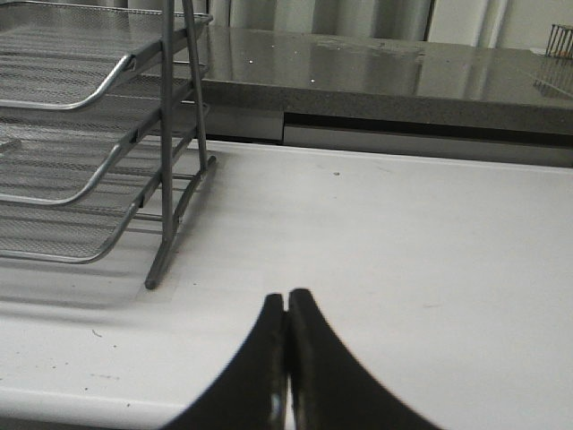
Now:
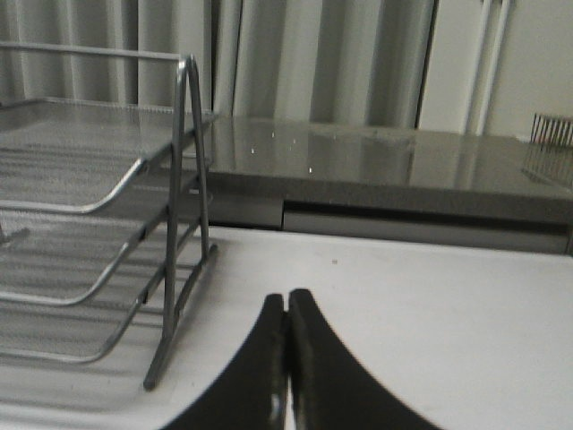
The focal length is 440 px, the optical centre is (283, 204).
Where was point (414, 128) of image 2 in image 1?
[423, 40]
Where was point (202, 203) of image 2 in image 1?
[198, 110]
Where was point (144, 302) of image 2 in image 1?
[141, 206]
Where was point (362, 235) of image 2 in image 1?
[365, 149]
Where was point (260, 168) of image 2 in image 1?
[259, 78]
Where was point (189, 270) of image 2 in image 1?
[187, 180]
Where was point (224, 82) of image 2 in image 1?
out of view
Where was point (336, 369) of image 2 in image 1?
on the gripper
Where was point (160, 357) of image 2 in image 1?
[160, 260]
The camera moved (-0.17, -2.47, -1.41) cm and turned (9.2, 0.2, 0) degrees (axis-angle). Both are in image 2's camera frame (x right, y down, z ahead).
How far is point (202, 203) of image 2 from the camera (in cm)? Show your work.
Match in image 1: (198, 110)
Lens distortion: small
Without the rotation = (198, 110) rotated by (-9.2, -0.2, 0) degrees = (198, 182)
Parallax in y = 182 − 203 = -21 px
Pixels from centre = 182 − 204 = -22 px
Depth = (focal length × move down − pixels from centre × move ahead) / parallax = (440 × (-2.47) − (-22) × (-1.41)) / (-21) = (-1086.8 − 31.02) / (-21) = -1117.82 / (-21) = 53.2 cm
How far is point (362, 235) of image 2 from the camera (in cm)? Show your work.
Match in image 1: (365, 149)
Lens distortion: small
Without the rotation = (365, 149) rotated by (-9.2, -0.2, 0) degrees = (363, 220)
Parallax in y = 220 − 235 = -15 px
Pixels from centre = 220 − 204 = 16 px
Depth = (focal length × move down − pixels from centre × move ahead) / parallax = (440 × (-2.47) − 16 × (-1.41)) / (-15) = (-1086.8 − (-22.56)) / (-15) = -1064.24 / (-15) = 70.9 cm
